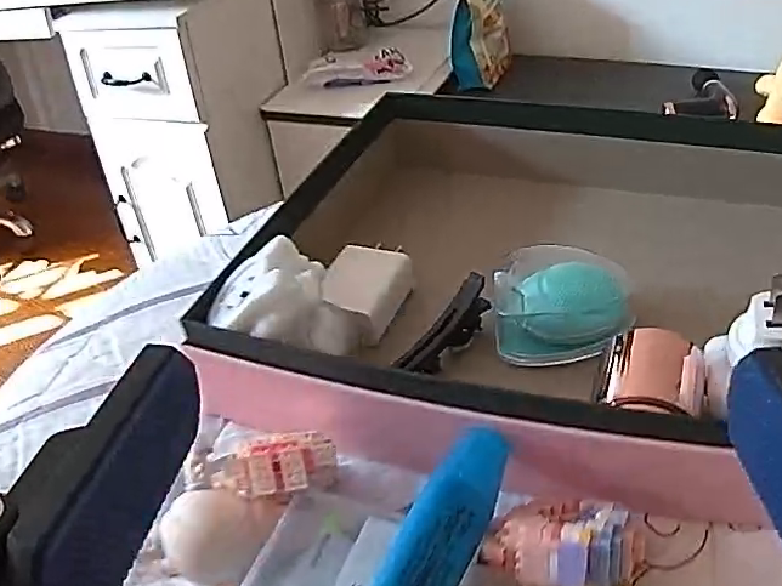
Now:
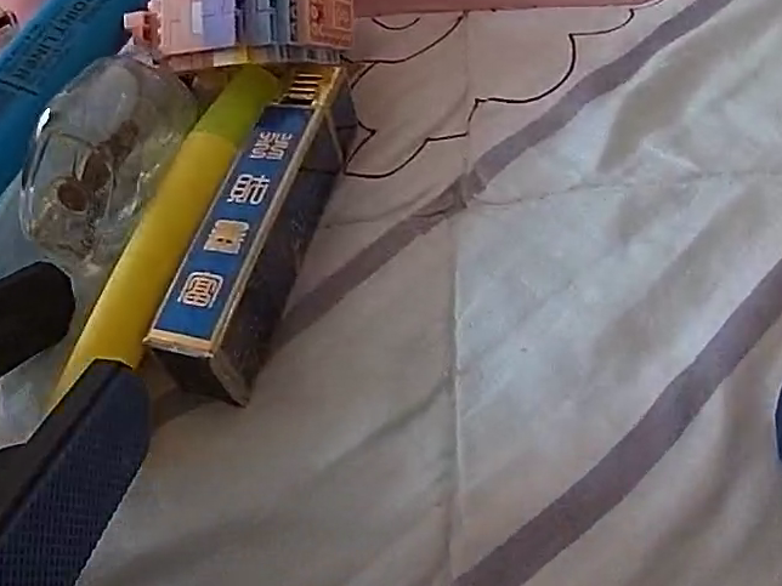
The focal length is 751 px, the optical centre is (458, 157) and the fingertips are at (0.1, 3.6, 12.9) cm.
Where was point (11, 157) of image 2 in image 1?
out of view
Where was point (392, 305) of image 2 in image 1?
out of view
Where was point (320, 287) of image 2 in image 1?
out of view
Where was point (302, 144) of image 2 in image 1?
out of view
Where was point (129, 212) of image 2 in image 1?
out of view
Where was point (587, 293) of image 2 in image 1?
out of view
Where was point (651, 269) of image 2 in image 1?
out of view
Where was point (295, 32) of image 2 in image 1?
[622, 575]
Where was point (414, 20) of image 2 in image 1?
[676, 527]
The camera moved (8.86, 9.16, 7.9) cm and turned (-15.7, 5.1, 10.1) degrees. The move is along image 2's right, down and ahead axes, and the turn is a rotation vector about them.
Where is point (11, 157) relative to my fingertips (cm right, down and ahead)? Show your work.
Same point in image 1: out of view, so can't triangulate
Depth by eye ≈ 14.2 cm
Right of the camera ≈ -9.7 cm
Down from the camera ≈ 0.0 cm
Offset = (right, down, depth) − fingertips = (-9.7, 0.0, 14.2) − (0.1, 3.6, 12.9) = (-9.8, -3.6, 1.3) cm
Between the fingers? no
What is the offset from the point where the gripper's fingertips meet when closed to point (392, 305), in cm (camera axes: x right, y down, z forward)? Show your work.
Same point in image 1: out of view, so can't triangulate
Depth by eye ≈ 14.2 cm
Right of the camera = (x − centre x) × depth / focal length = (392 − 458) × 14.2 / 751 = -1.2 cm
Down from the camera = (y − centre y) × depth / focal length = (305 − 157) × 14.2 / 751 = 2.8 cm
Offset = (right, down, depth) − fingertips = (-1.2, 2.8, 14.2) − (0.1, 3.6, 12.9) = (-1.3, -0.8, 1.3) cm
Between the fingers? maybe
